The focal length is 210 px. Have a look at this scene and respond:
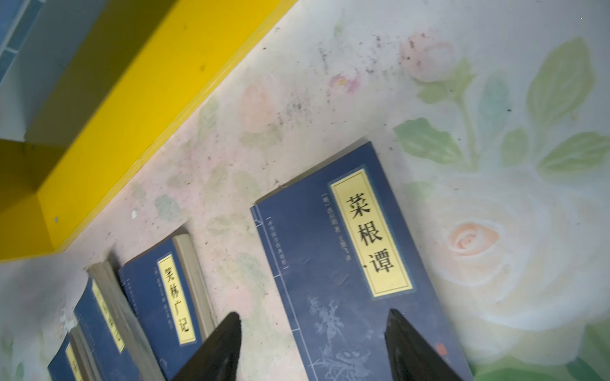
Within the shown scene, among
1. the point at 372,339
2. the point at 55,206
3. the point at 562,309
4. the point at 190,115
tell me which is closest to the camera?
the point at 372,339

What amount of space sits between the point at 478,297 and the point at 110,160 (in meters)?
0.43

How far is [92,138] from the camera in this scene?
304 millimetres

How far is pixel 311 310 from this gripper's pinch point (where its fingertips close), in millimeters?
111

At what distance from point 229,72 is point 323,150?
0.447 feet

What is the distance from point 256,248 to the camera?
22.5 cm

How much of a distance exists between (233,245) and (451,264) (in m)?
0.20

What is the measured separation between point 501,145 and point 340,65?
0.14 m

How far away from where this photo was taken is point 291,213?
0.20m

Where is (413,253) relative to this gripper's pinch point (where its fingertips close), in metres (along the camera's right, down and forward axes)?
(0.077, -0.013, 0.065)

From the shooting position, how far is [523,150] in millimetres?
149

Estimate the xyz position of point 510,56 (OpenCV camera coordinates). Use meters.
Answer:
(0.140, -0.094, 0.151)

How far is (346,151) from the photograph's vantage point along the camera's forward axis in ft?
0.63

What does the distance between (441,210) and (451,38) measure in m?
0.12

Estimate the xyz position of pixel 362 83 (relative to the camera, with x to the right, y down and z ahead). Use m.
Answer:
(0.046, -0.093, 0.185)

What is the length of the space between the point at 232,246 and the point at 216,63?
0.18 metres

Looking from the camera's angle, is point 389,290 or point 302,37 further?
point 302,37

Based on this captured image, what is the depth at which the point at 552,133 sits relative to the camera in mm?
144

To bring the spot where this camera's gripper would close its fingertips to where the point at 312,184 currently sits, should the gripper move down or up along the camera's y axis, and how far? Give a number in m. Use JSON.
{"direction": "up", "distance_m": 0.063}

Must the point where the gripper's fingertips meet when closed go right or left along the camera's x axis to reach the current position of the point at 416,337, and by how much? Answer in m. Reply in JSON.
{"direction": "right", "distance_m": 0.035}

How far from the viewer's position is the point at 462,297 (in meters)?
0.16

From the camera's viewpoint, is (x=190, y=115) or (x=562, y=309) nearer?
(x=562, y=309)

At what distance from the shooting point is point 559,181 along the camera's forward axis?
0.468 ft

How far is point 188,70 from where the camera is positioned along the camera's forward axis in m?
0.24

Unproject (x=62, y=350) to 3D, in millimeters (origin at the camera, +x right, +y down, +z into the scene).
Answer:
(-389, 219, 336)

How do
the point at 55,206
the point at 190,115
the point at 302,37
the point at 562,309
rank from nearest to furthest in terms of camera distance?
the point at 562,309 < the point at 302,37 < the point at 190,115 < the point at 55,206

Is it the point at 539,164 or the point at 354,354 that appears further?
the point at 354,354
